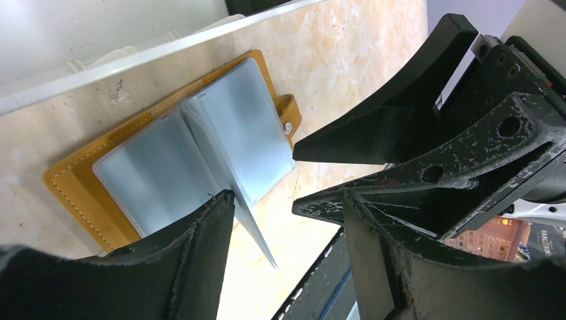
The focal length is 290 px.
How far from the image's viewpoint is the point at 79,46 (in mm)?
132

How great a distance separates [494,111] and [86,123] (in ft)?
0.592

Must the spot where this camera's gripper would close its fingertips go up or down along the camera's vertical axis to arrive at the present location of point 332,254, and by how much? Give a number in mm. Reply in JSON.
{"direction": "down", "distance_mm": 93}

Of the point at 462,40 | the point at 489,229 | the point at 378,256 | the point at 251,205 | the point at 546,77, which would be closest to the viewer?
the point at 378,256

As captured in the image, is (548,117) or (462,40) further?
(462,40)

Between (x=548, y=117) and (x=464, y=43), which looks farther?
(x=464, y=43)

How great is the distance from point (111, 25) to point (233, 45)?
0.264 feet

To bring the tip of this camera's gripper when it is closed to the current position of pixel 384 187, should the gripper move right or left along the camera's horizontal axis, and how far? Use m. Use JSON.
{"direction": "right", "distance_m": 0.047}

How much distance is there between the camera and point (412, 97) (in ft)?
0.539

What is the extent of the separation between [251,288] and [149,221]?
0.128 meters

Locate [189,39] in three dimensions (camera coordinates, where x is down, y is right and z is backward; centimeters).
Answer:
(-3.9, -3.2, -9.3)

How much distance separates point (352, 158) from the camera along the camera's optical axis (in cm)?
20.1

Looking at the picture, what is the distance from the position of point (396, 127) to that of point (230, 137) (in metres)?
0.107

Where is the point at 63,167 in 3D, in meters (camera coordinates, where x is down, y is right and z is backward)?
(0.003, -0.099, -0.126)

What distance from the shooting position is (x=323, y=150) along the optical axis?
0.194 m

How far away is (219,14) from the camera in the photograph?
18.9 centimetres

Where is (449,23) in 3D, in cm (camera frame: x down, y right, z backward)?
(-6.9, 8.2, -14.4)

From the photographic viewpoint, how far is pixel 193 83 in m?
0.179

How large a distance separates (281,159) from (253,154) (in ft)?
0.103

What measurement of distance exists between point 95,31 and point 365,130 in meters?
0.154

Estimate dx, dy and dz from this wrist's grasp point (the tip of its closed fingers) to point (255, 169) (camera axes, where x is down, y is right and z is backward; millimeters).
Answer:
(-12, -24, -66)

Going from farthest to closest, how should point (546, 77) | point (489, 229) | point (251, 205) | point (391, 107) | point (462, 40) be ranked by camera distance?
point (489, 229), point (251, 205), point (391, 107), point (462, 40), point (546, 77)

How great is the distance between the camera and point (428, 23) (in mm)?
573

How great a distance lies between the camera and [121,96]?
0.493 feet

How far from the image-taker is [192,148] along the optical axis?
0.558 ft

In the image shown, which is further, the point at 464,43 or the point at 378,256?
the point at 464,43

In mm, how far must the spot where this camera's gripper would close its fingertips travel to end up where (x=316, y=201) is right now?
18
